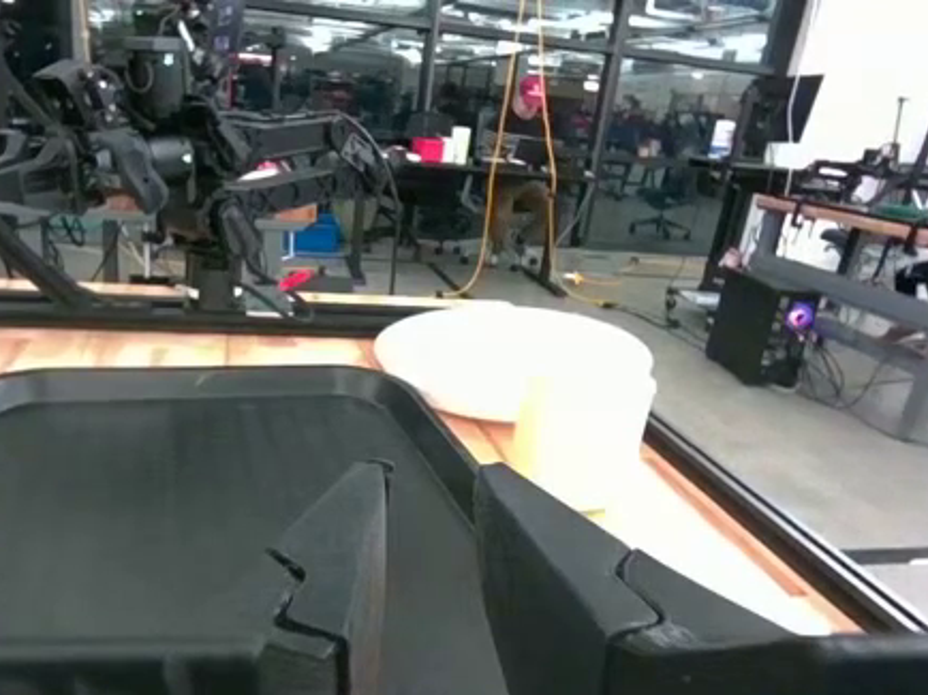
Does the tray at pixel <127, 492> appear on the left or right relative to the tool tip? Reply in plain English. To line up with the tray at pixel <127, 492>, the gripper must shift left.
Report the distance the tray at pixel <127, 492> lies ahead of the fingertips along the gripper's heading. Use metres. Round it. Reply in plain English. The approach depth from the fingertips to the tray at pixel <127, 492> is about 0.29 metres.
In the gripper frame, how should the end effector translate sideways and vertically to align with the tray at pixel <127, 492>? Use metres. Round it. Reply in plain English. In the gripper frame, pointing the fingers straight at the tray at pixel <127, 492> calls for a shift of 0.17 metres to the left and 0.16 metres down.
